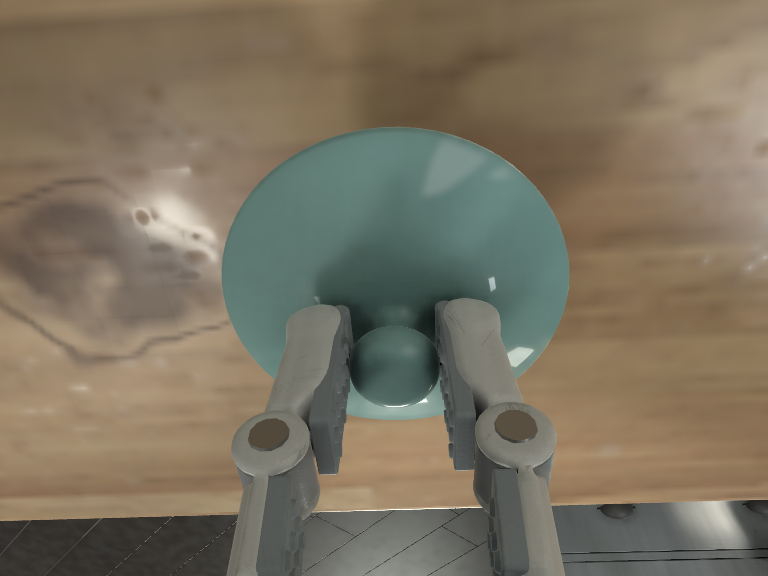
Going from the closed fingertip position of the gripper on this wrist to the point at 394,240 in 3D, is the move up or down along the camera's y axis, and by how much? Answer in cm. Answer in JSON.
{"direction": "up", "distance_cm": 2.6}

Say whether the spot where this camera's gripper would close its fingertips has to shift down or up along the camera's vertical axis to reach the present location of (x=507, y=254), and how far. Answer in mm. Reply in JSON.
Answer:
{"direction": "up", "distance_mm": 23}

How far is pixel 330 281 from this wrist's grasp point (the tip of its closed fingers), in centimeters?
2.3

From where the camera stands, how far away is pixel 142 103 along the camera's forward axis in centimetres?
17.9

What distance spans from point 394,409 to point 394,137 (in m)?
0.075

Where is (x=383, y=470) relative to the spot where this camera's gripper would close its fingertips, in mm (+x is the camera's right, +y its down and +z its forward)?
(-2, 72, 156)

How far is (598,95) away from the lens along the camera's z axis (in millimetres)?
175

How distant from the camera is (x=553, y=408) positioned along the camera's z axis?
25.0 cm

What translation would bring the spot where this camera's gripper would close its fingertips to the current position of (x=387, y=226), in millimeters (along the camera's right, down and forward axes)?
(-1, -29, 2)

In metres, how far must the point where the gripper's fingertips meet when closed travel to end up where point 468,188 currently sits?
0.040

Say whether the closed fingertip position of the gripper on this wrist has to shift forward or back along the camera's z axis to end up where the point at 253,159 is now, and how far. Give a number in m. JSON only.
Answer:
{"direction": "forward", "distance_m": 0.069}

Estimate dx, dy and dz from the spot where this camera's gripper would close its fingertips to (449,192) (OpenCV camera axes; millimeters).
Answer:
(12, -36, 2)

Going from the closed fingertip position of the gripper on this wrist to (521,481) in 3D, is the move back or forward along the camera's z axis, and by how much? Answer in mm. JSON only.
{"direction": "back", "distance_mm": 35}

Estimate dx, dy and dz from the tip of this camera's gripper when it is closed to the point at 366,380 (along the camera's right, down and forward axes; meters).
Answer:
(-0.006, 0.003, -0.002)

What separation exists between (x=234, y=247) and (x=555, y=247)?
0.245 feet

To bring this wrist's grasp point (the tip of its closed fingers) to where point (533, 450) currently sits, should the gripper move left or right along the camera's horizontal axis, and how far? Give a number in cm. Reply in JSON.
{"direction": "right", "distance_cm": 2.1}

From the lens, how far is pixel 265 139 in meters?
0.185

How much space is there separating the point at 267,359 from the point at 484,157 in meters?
0.076

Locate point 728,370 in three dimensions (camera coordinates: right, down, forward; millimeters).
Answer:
(143, 34, 237)

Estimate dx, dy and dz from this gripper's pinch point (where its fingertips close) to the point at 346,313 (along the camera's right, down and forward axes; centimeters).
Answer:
(-1.0, -1.0, 0.3)
